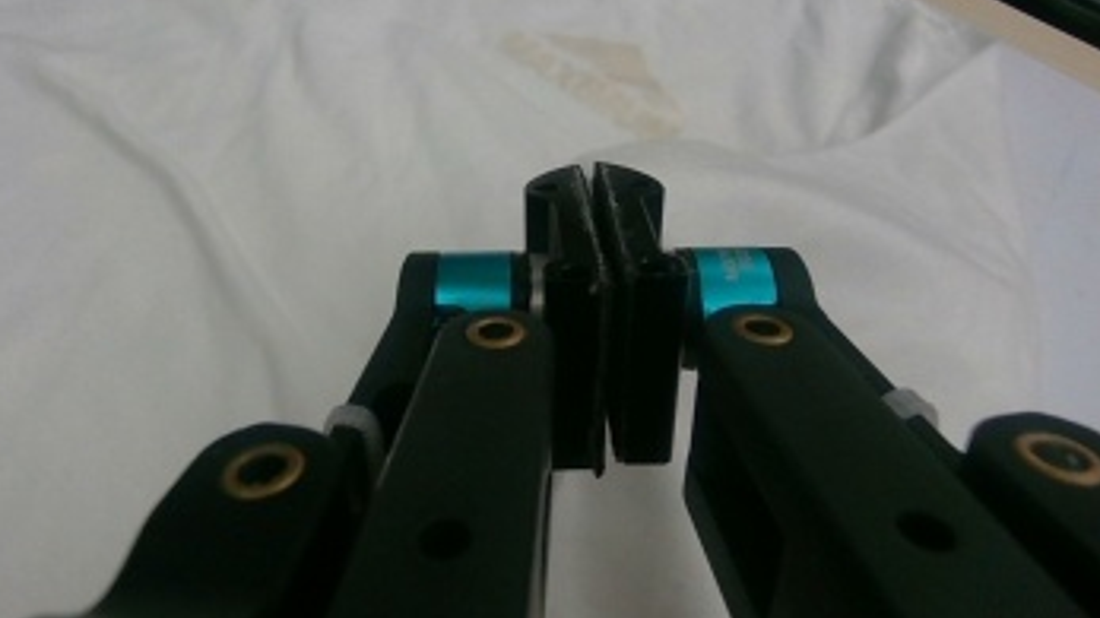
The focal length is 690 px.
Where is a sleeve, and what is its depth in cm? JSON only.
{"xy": [876, 182], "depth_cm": 25.0}
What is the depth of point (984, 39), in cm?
31.2
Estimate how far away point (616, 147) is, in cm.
23.8
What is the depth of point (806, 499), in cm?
5.6
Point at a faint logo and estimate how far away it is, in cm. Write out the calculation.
Position in the image: (597, 80)
Edges: (541, 32), (684, 120)
Apparent span = √((684 − 541)² + (120 − 32)²) = 168 px
True span ≈ 6.7 cm
Depth = focal length × true span ÷ apparent span = 690 × 6.7 ÷ 168 = 27.5 cm
